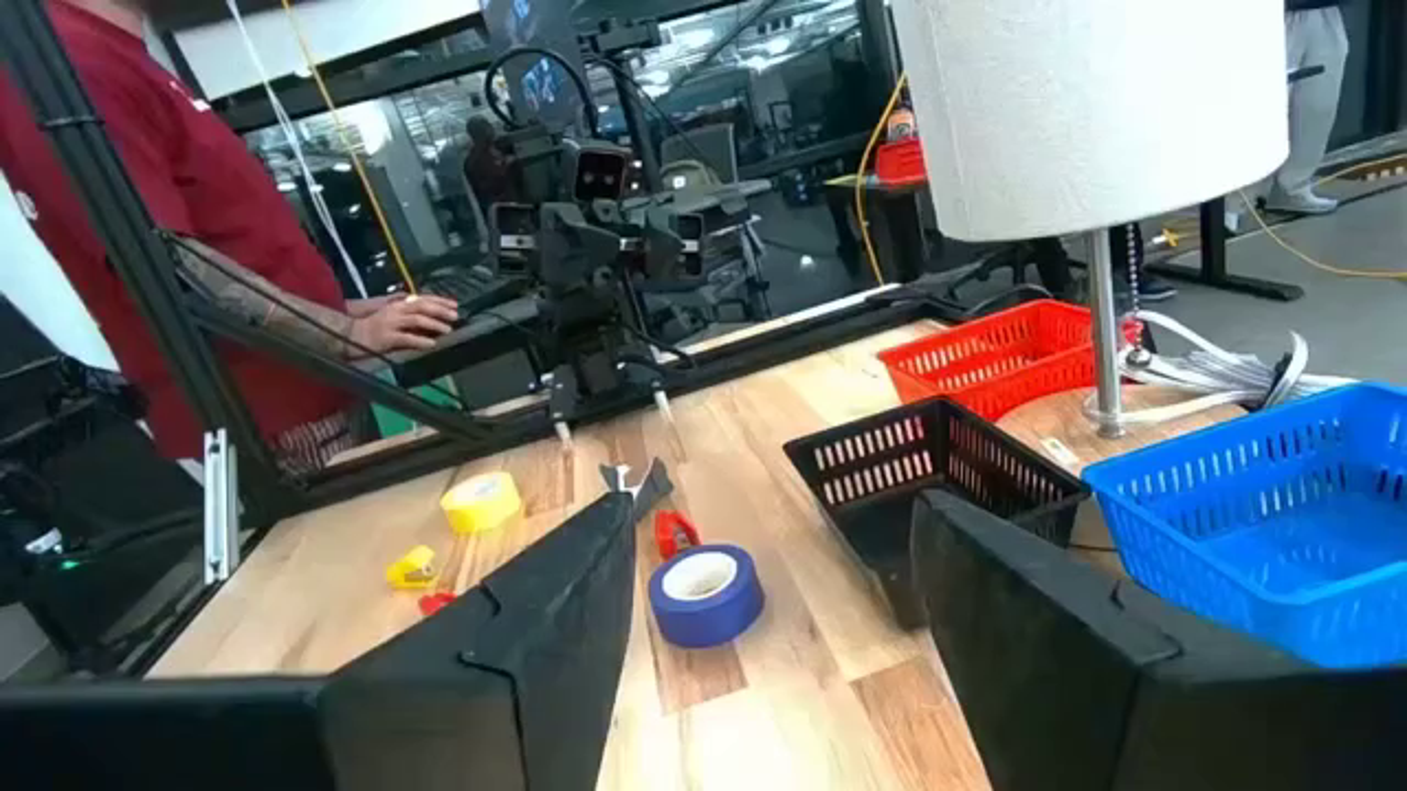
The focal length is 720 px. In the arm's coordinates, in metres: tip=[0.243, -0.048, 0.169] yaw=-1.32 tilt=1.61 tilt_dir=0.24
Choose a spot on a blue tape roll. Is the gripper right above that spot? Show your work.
Blue tape roll: pixel (706, 589)
Where the gripper would land: below the picture
Gap right in the picture: about -0.060 m
Gap up in the picture: about 0.240 m
Picture right, in the arm's axes = (cos(yaw), sin(yaw)) = (cos(-1.32), sin(-1.32)) = (0.248, -0.969)
Picture up, in the arm's axes = (-sin(yaw), cos(yaw)) = (0.969, 0.248)
Move = gap right * picture right + gap up * picture up = -0.060 * (0.248, -0.969) + 0.240 * (0.969, 0.248) = (0.218, 0.118) m
Target = tip + move = (0.243, -0.048) + (0.218, 0.118) = (0.461, 0.070) m
Distance to move = sqrt(0.218^2 + 0.118^2) = 0.248 m
Lined up (within 0.02 m)? 0.248 >= 0.02, so no
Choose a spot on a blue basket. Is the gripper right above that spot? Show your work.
Blue basket: pixel (1254, 506)
Where the gripper would land: below the picture
Gap right in the picture: about 0.213 m
Gap up in the picture: about 0.211 m
Picture right, in the arm's axes = (cos(yaw), sin(yaw)) = (cos(-1.32), sin(-1.32)) = (0.248, -0.969)
Picture up, in the arm's axes = (-sin(yaw), cos(yaw)) = (0.969, 0.248)
Move = gap right * picture right + gap up * picture up = 0.213 * (0.248, -0.969) + 0.211 * (0.969, 0.248) = (0.257, -0.154) m
Target = tip + move = (0.243, -0.048) + (0.257, -0.154) = (0.500, -0.202) m
Distance to move = sqrt(0.257^2 + (-0.154)^2) = 0.300 m
Lined up (within 0.02 m)? 0.300 >= 0.02, so no
